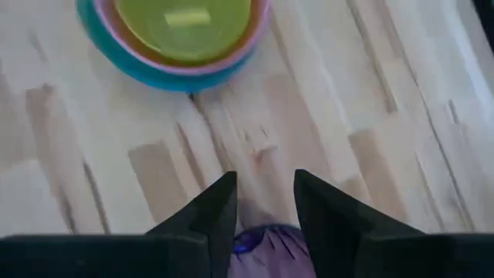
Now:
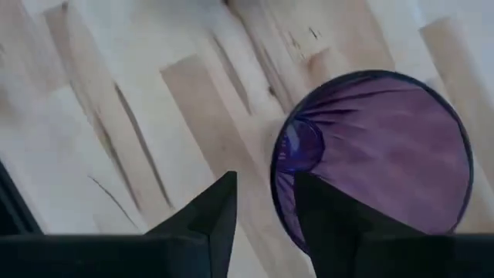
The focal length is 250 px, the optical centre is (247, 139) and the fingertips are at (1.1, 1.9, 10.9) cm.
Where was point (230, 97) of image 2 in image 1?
[187, 179]
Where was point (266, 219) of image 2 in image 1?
out of view
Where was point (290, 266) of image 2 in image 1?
out of view
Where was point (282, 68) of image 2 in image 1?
[235, 159]
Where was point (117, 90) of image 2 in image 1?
[85, 167]
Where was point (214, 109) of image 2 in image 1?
[172, 188]
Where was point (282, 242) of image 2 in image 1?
out of view
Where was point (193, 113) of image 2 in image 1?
[152, 191]
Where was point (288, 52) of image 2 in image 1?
[241, 145]
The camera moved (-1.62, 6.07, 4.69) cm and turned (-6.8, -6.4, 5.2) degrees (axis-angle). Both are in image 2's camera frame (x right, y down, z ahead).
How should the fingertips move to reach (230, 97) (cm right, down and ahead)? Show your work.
In image 1: (187, 179)
Lens distortion: small
Without the rotation = (187, 179) rotated by (6.8, 6.4, -5.2) degrees = (219, 152)
Shift in y = 152 − 97 = 55 px
Pixels from centre = 152 − 139 = 13 px
Depth = (focal length × move down − pixels from centre × move ahead) / shift = (250 × 6.07 − 13 × 4.69) / 55 = (1517.5 − 60.97) / 55 = 1456.53 / 55 = 26.5 cm
Right of the camera = (x − centre x) × depth / focal length = (230 − 247) × 26.5 / 250 = -1.8 cm
Down from the camera = (y − centre y) × depth / focal length = (97 − 139) × 26.5 / 250 = -4.5 cm
Offset = (right, down, depth) − fingertips = (-1.8, -4.5, 26.5) − (1.1, 1.9, 10.9) = (-2.9, -6.4, 15.6) cm
Between the fingers? no
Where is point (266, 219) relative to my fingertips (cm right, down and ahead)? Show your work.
In image 1: out of view, so can't triangulate
Depth by eye ≈ 26.7 cm
Right of the camera = (x − centre x) × depth / focal length = (266 − 247) × 26.7 / 250 = 2.0 cm
Down from the camera = (y − centre y) × depth / focal length = (219 − 139) × 26.7 / 250 = 8.5 cm
Offset = (right, down, depth) − fingertips = (2.0, 8.5, 26.7) − (1.1, 1.9, 10.9) = (0.9, 6.6, 15.8) cm
Between the fingers? no
